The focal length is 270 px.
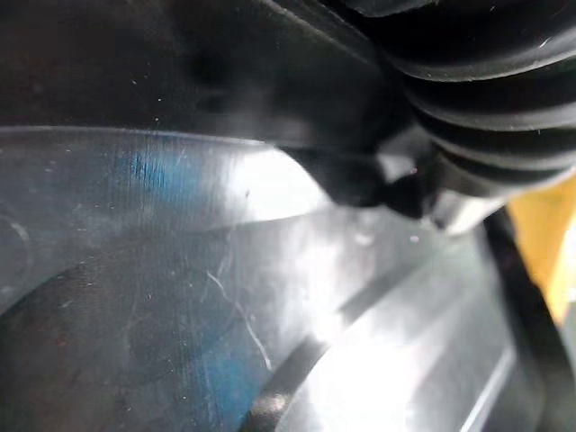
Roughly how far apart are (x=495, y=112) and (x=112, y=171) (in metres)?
0.092

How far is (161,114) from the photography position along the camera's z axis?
2.94 inches

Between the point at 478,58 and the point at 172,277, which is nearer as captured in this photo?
the point at 478,58

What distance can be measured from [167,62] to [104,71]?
1.4 centimetres

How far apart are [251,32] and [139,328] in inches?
3.03

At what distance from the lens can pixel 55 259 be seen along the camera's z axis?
2.56 inches

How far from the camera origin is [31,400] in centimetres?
5.8

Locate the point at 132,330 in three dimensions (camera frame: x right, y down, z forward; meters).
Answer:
(-0.042, 0.027, 0.070)

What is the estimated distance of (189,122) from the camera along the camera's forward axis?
79mm

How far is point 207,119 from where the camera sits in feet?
0.260

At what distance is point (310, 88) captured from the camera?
0.080 metres

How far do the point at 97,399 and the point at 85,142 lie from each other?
6.3cm

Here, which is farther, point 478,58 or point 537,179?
point 537,179

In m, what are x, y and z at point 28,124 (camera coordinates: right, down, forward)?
(-0.064, -0.024, 0.065)

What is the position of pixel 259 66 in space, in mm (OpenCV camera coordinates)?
(-9, -40, 70)

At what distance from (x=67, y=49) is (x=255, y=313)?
0.075 m

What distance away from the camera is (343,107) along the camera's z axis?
0.087 m

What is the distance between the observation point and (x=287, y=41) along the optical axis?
6.5 cm

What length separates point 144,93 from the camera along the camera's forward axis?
6.9 cm

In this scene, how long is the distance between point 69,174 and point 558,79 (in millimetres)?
108

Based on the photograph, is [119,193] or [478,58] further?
[119,193]
